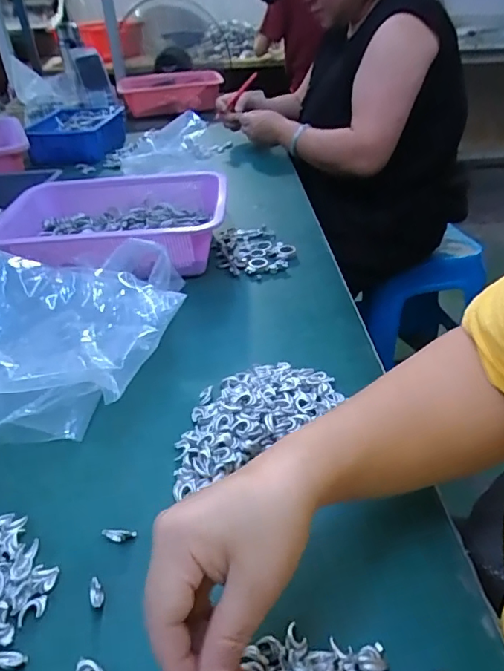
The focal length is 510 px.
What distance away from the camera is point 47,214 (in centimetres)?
77.5

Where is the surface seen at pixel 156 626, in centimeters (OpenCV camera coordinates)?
(-4.3, 13.1, 22.8)

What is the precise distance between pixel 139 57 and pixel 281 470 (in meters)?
2.14

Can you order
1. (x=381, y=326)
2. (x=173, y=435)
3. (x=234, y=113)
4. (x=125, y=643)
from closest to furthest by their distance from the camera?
(x=125, y=643) → (x=173, y=435) → (x=234, y=113) → (x=381, y=326)

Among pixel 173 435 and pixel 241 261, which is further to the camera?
pixel 241 261

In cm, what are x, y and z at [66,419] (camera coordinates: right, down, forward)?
(-16.5, 7.5, 44.9)

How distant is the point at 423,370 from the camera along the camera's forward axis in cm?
33.1

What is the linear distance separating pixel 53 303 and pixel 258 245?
0.990 feet

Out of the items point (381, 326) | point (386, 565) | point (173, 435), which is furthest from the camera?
point (381, 326)

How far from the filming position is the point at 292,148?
39.60 inches

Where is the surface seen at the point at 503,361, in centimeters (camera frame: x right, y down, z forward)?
(15.0, 1.6, 30.0)

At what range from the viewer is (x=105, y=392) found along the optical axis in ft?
1.43

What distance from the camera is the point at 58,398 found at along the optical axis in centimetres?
46.0

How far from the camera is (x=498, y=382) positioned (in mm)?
311

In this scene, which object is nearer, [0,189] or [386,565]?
[386,565]

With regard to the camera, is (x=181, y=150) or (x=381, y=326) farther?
(x=381, y=326)

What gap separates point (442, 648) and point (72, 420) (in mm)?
329

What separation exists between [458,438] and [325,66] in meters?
0.90

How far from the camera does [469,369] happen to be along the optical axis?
1.054 feet

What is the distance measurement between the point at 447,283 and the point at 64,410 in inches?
40.12

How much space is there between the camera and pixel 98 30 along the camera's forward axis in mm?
1961

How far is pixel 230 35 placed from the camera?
6.090 ft

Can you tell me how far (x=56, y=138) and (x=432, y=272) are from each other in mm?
897
